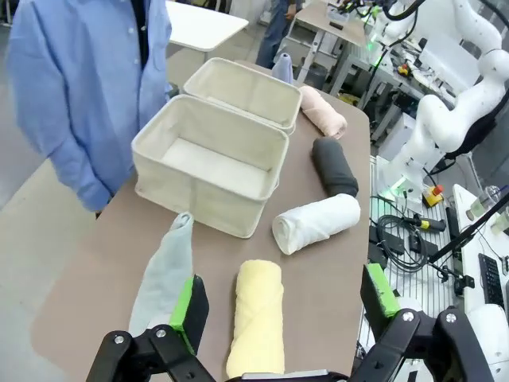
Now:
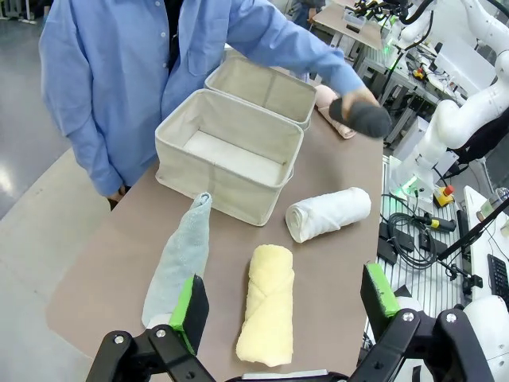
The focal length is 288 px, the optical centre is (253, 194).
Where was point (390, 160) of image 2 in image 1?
[377, 160]
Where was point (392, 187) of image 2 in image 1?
[380, 188]
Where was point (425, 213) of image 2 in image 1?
[415, 214]
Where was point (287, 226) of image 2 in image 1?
[274, 237]
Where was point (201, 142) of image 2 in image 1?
[182, 150]
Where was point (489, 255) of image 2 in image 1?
[480, 255]
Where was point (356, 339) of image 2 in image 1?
[349, 348]
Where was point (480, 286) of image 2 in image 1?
[472, 286]
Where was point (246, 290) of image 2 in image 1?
[234, 307]
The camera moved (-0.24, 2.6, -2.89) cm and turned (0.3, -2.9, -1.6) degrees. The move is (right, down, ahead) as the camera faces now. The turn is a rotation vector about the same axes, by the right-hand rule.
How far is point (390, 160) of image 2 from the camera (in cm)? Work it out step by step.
Same point in image 1: (377, 160)
Lens distortion: too large to triangulate
Depth ≈ 117.1 cm
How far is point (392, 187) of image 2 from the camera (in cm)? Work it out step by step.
Same point in image 1: (380, 188)
Lens distortion: too large to triangulate
Depth ≈ 105.8 cm
